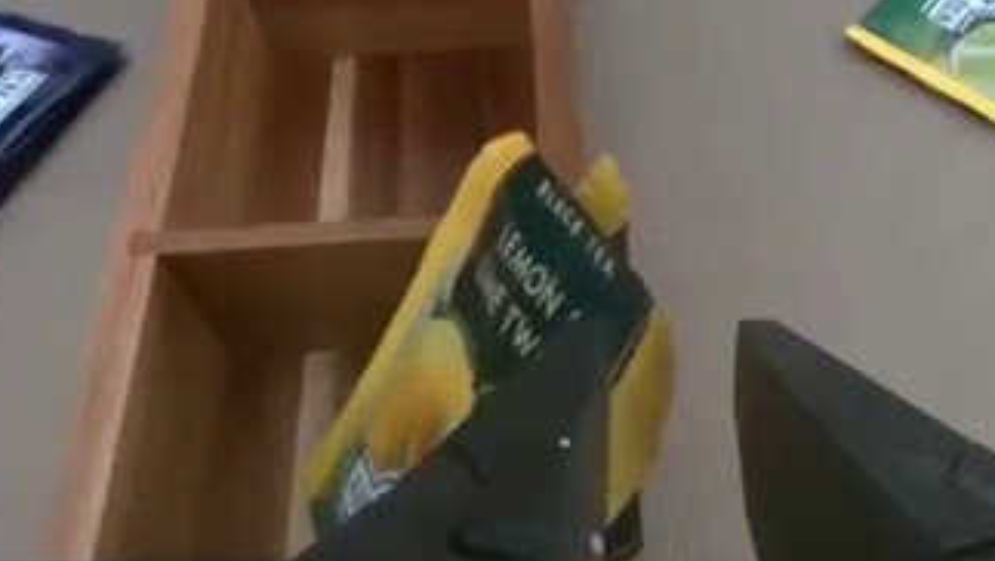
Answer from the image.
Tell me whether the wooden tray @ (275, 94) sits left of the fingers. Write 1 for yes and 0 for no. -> 1
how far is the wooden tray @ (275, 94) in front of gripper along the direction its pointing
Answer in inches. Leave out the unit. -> 4.8
